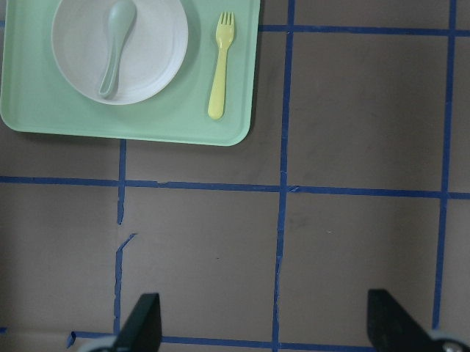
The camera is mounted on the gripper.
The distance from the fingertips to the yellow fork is 43.6 cm.
